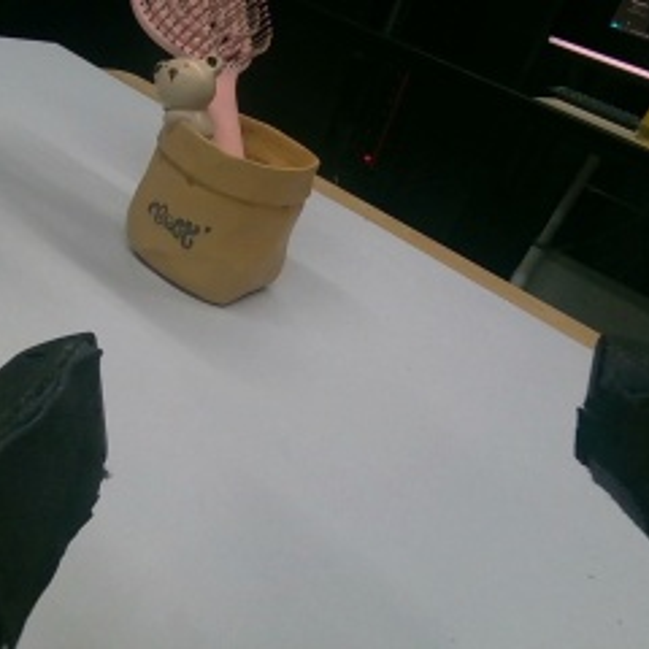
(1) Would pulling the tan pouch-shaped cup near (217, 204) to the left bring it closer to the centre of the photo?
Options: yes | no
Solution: no
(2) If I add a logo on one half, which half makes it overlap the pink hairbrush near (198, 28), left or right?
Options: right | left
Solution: left
